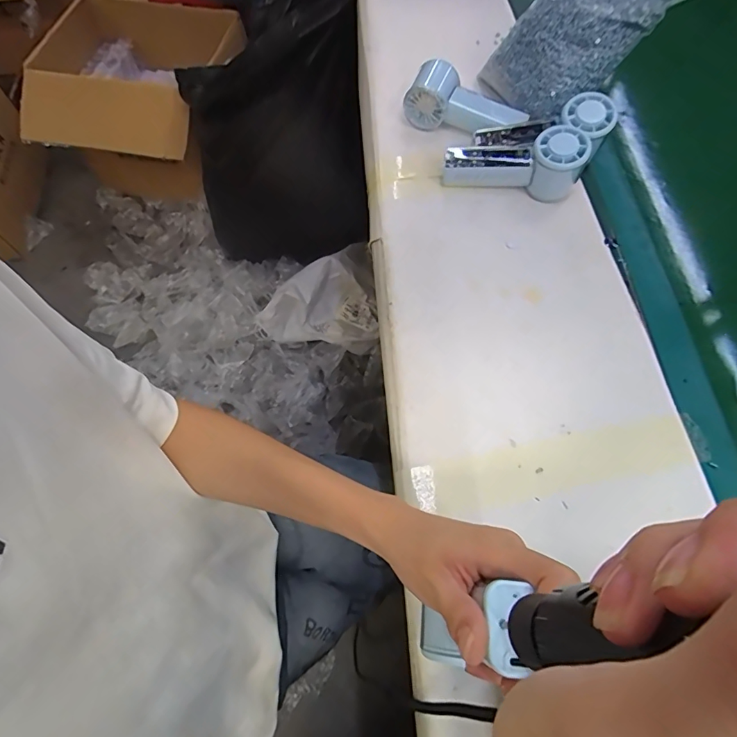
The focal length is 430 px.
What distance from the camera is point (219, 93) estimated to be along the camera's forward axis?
923 millimetres

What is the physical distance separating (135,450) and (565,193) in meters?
0.506

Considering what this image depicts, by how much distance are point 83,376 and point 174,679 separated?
0.805 feet

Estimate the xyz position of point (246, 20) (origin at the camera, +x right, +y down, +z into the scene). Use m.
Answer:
(-0.319, -0.914, 1.135)

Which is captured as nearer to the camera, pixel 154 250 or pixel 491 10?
pixel 491 10

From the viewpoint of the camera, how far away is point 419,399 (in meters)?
0.414

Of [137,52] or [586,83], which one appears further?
[137,52]

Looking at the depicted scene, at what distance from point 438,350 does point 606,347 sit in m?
0.163

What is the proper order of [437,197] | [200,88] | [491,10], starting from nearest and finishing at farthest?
1. [437,197]
2. [491,10]
3. [200,88]

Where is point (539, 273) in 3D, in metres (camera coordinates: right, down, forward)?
(0.184, -0.102, 0.470)

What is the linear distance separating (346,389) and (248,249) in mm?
478

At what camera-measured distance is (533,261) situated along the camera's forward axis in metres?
0.477

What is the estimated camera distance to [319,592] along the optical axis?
1.593 ft

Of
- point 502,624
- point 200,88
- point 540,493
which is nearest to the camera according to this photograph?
point 502,624

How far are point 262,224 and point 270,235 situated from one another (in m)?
0.033

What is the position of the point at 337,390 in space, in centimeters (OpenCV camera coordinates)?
(-8.5, 6.0, 119.7)

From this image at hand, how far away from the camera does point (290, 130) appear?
0.901 m

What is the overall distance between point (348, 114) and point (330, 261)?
411 mm

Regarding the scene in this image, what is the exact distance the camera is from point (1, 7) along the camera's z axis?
1283 millimetres

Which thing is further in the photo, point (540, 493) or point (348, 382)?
point (348, 382)

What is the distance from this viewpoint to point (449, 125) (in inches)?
21.30

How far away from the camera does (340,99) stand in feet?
2.625

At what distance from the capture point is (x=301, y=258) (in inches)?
45.47
